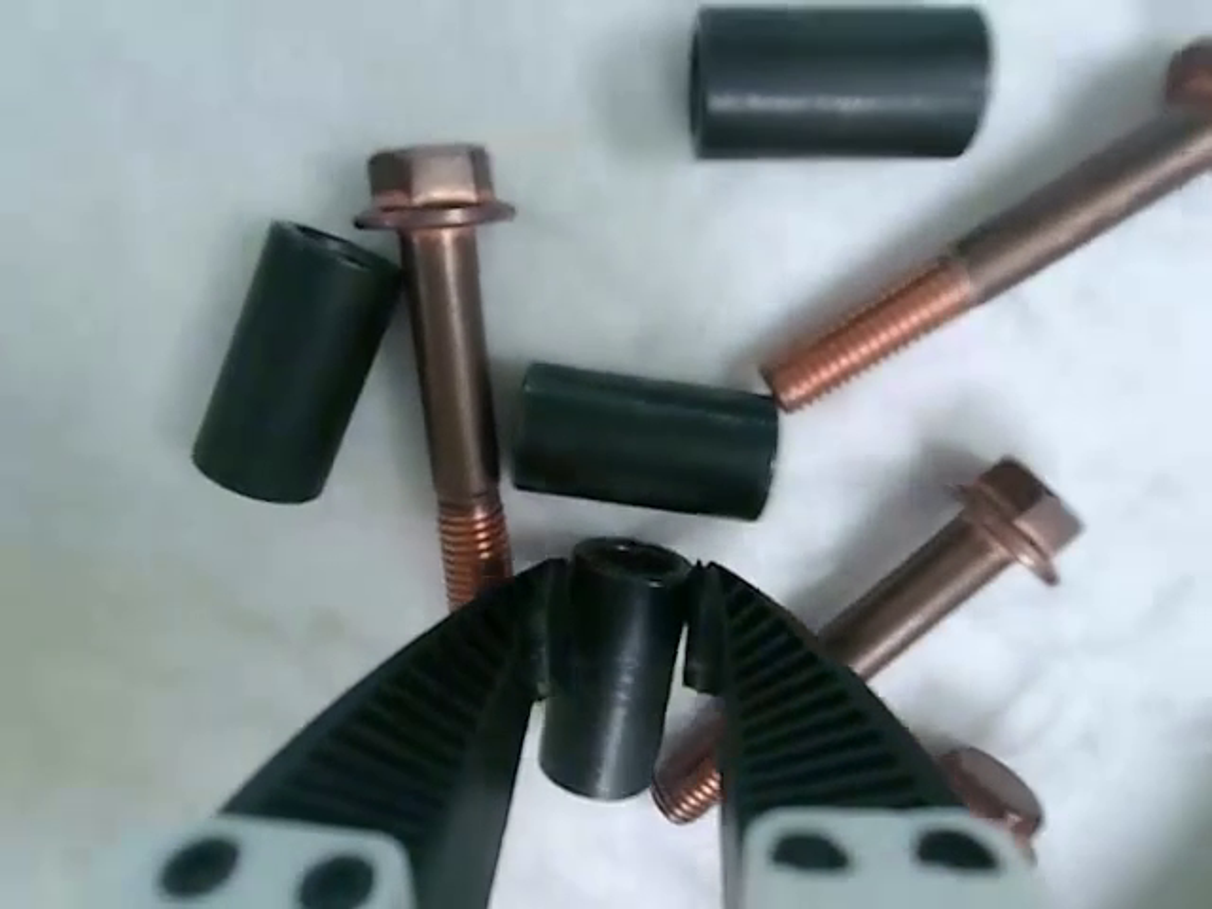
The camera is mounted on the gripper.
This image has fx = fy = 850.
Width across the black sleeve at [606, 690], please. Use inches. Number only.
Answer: 0.7
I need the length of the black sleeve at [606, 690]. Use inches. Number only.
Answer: 1.4
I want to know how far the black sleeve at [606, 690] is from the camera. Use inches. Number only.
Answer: 4.5
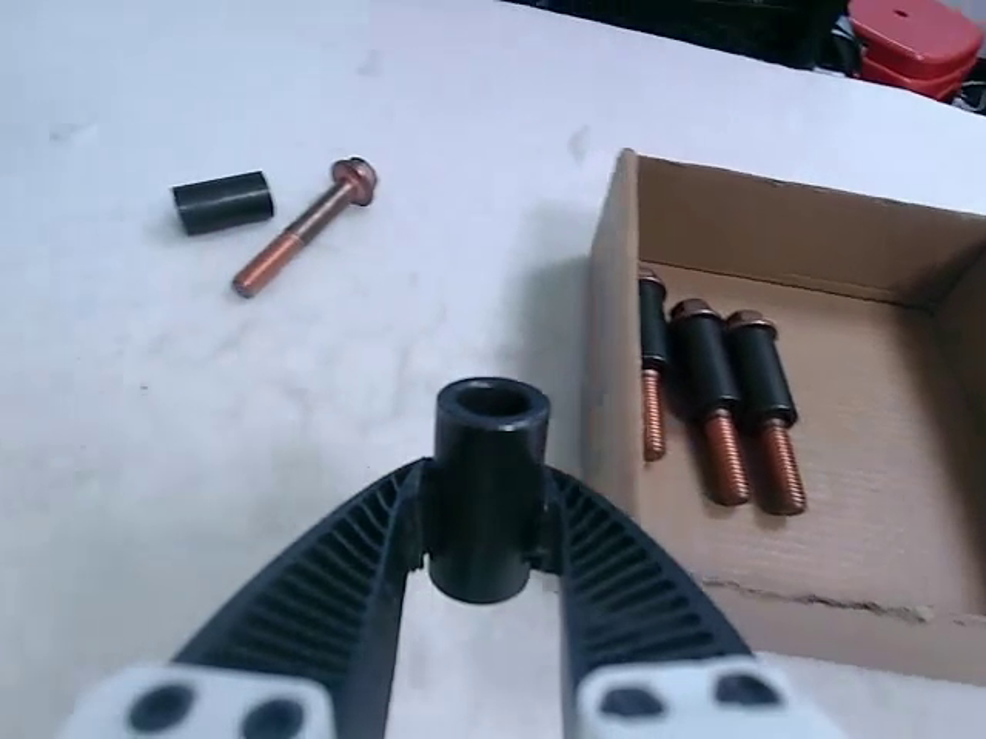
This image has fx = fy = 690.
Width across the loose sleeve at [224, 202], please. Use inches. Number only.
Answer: 0.7
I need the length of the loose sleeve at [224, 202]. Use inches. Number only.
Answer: 1.4
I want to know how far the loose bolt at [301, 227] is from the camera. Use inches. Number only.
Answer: 10.6
